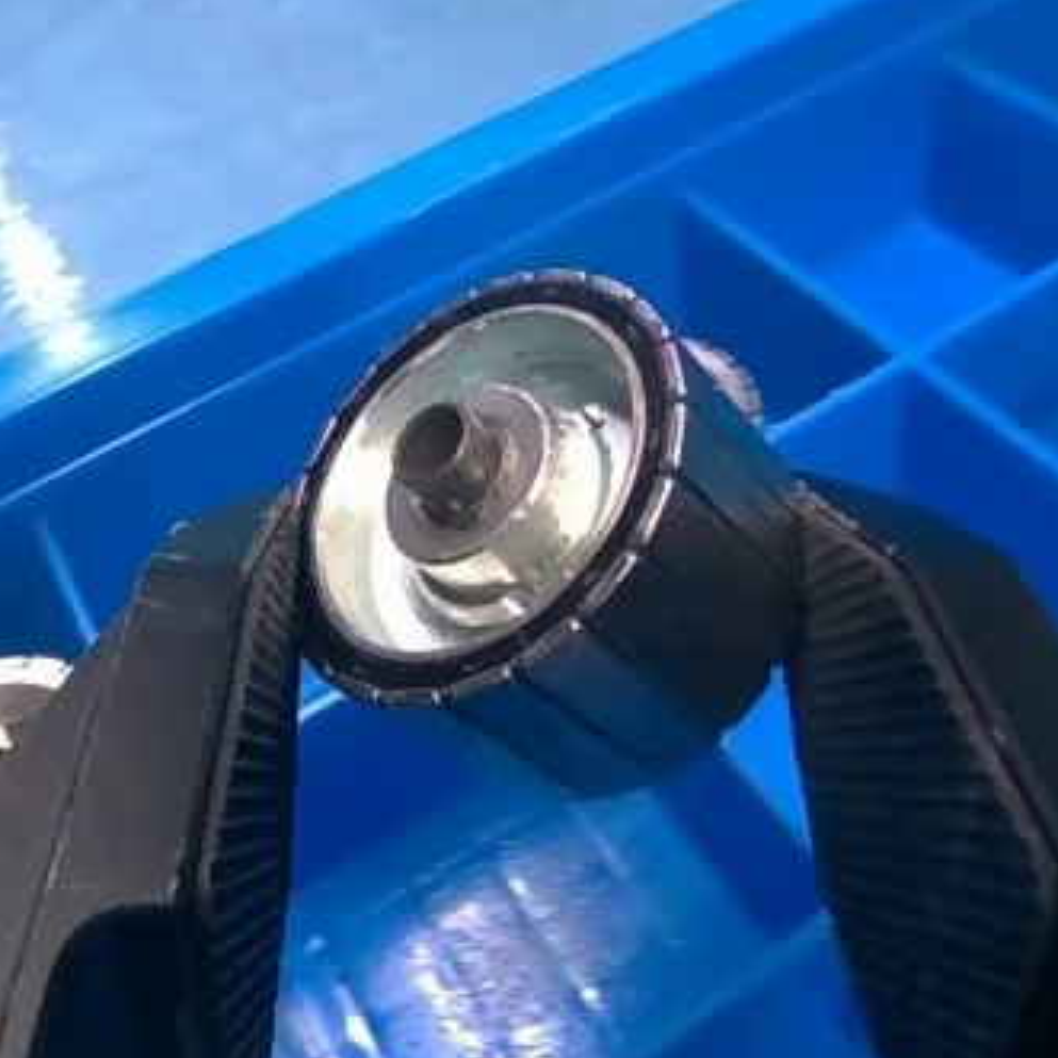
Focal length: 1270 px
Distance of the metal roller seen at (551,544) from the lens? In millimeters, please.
About 86 mm
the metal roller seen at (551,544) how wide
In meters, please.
About 0.039 m
